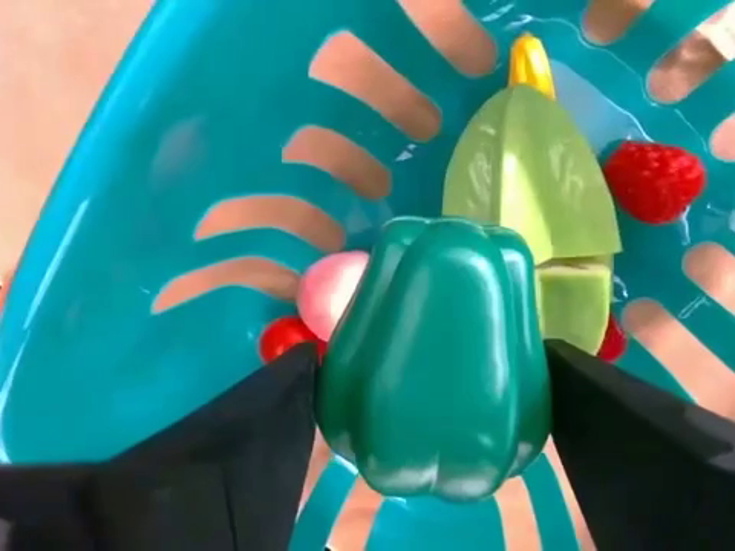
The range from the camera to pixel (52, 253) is 8.9 cm.
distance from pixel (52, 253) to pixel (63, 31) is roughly 13.9 cm
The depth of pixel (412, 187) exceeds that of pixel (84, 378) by 4.6 cm.
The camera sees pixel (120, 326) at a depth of 12.9 cm.
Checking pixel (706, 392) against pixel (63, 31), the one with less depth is pixel (706, 392).
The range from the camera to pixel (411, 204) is 17.5 cm.
